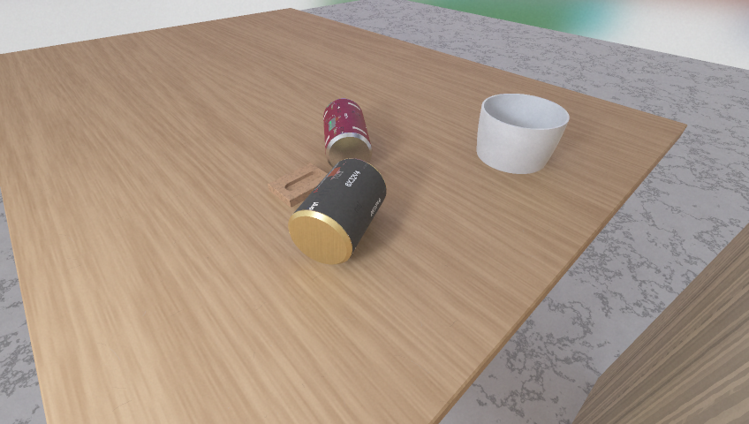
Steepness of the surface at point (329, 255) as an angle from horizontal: 90 degrees
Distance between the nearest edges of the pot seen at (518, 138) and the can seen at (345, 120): 0.167 metres
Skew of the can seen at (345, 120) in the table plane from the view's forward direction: 8 degrees
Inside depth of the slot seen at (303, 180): 0.006 metres
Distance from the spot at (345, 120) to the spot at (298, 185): 0.115 metres
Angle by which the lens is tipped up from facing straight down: 49 degrees
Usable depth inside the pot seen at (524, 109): 0.073 metres
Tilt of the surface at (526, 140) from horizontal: 87 degrees
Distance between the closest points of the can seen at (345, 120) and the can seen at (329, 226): 0.056 metres
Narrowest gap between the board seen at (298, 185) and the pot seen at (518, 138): 0.230 metres
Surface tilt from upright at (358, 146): 0 degrees
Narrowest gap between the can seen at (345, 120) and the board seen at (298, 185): 0.013 metres
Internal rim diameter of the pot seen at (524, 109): 0.115 metres
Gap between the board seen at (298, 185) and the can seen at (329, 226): 0.033 metres
